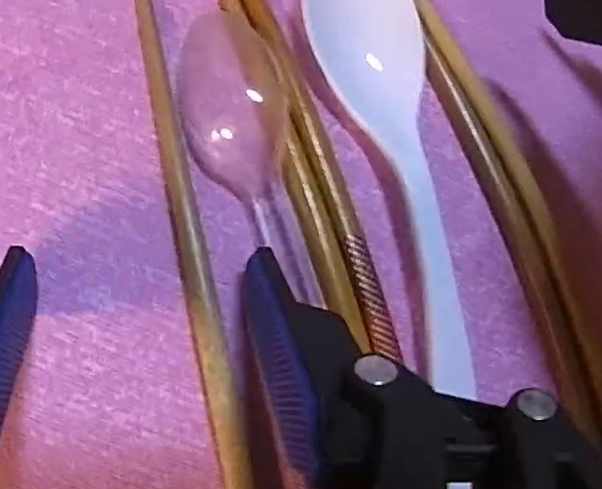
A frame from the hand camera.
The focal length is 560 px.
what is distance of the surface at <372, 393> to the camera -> approximately 8.0 centimeters
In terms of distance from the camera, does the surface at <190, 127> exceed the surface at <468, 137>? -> no
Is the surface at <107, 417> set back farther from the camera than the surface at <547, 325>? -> no
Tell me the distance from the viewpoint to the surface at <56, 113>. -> approximately 13.0 centimeters
